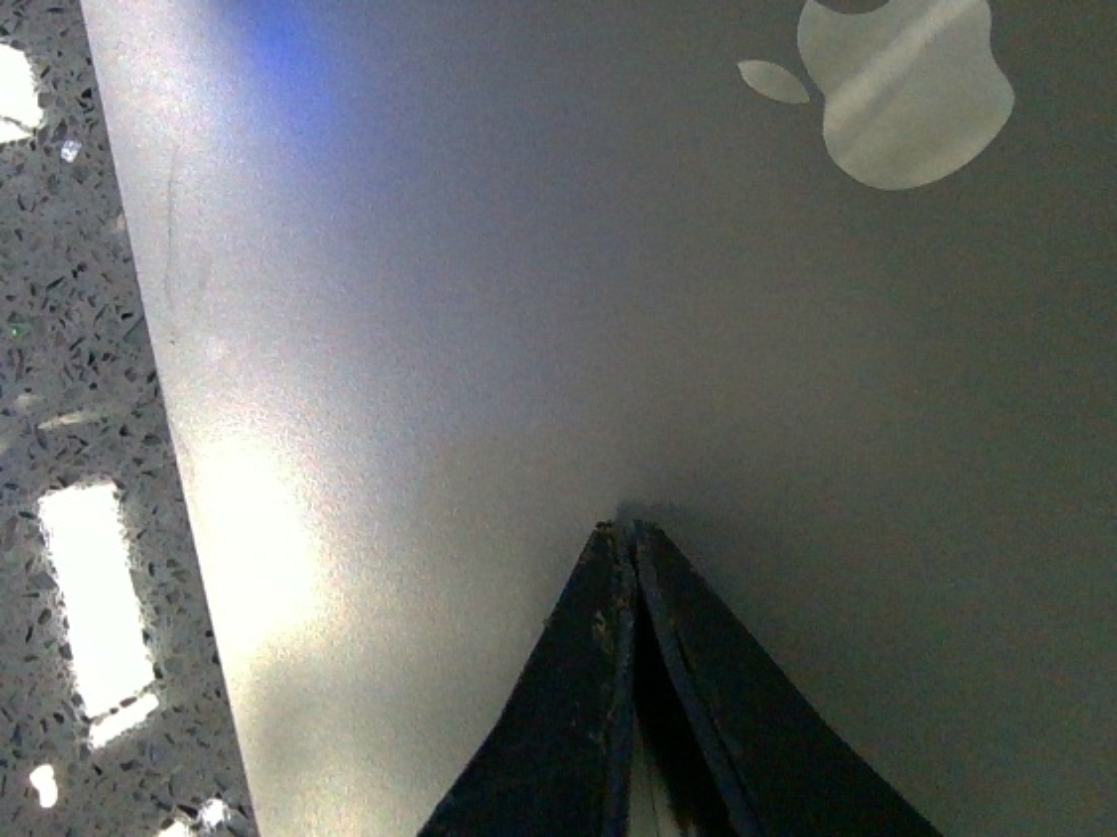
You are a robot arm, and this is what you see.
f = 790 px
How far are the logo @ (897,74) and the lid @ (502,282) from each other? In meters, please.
About 0.062 m apart.
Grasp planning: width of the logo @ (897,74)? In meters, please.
Probably around 0.025 m.
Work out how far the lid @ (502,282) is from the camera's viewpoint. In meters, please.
Looks like 0.106 m.
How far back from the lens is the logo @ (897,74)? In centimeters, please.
Around 10.9 cm.
